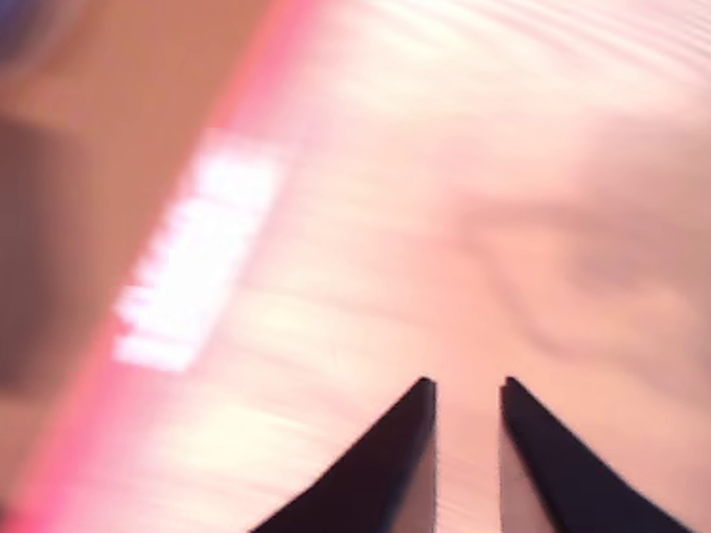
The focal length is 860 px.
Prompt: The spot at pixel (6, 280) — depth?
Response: 34.4 centimeters

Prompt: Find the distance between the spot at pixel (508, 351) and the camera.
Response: 34.1 centimeters

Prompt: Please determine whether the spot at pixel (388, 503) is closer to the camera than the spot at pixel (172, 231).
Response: Yes

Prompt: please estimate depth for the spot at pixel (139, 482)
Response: 34.8 centimeters

